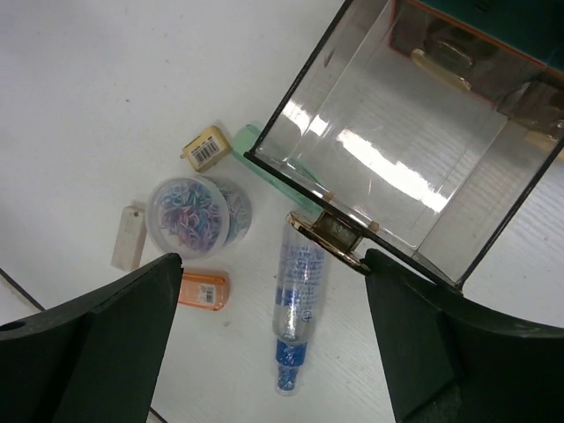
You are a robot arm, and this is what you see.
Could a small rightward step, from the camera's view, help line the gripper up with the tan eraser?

No

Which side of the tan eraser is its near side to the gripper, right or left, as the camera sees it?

Right

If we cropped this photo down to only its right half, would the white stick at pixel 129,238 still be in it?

No

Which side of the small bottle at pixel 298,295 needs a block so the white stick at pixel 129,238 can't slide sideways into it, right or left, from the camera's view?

Left

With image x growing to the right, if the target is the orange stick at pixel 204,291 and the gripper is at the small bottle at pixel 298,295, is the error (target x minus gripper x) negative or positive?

Negative

